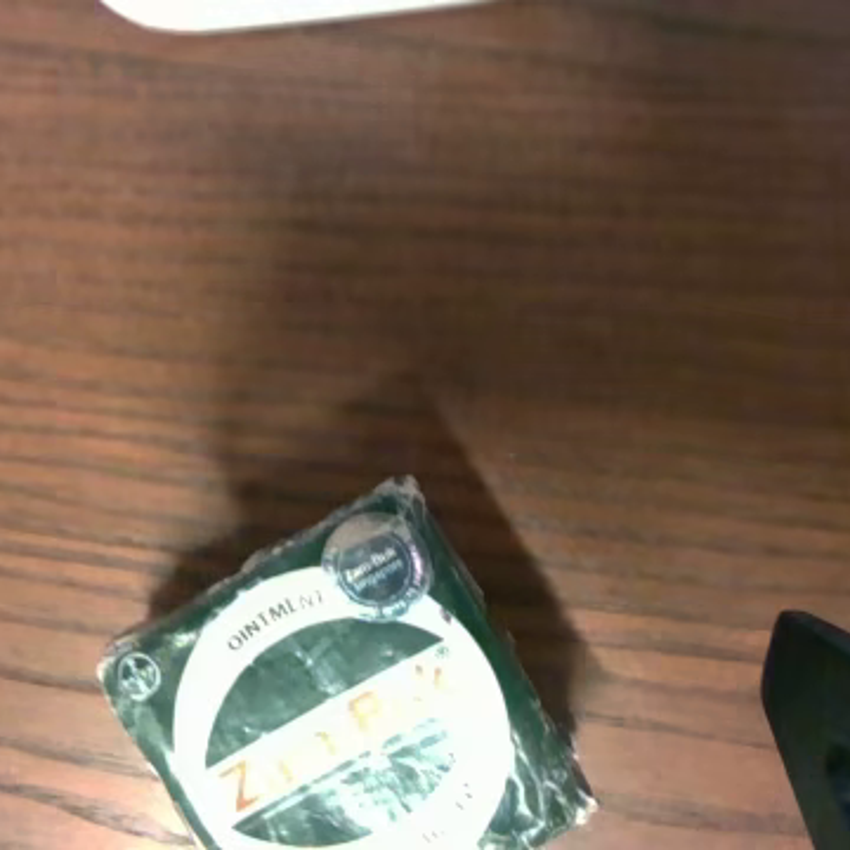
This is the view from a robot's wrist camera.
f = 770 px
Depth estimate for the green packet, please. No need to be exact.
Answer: 12 cm.
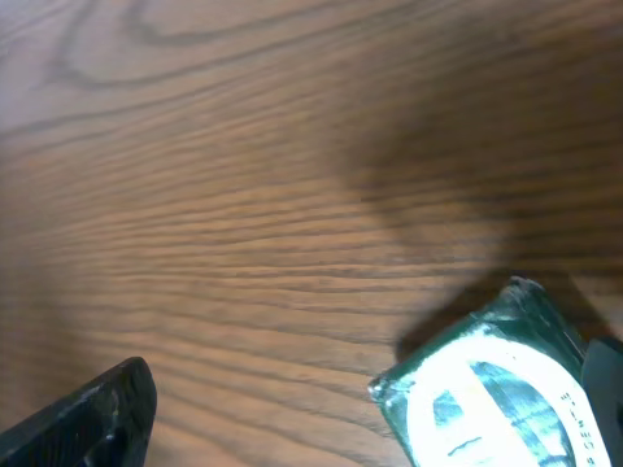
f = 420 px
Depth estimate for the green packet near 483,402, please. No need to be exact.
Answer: 12 cm.
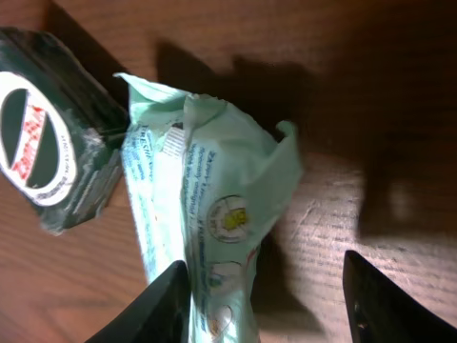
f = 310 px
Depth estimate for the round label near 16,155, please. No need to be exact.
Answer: 13 cm.
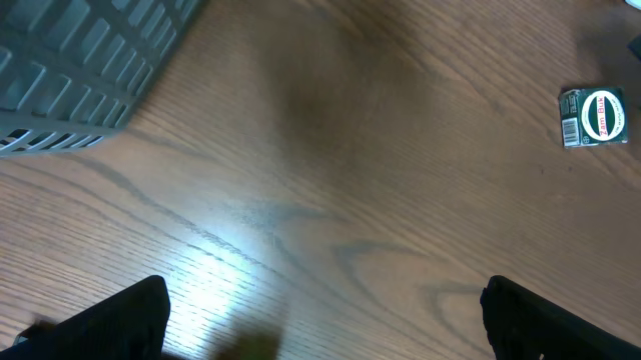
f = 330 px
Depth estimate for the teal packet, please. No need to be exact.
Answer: 36 cm.
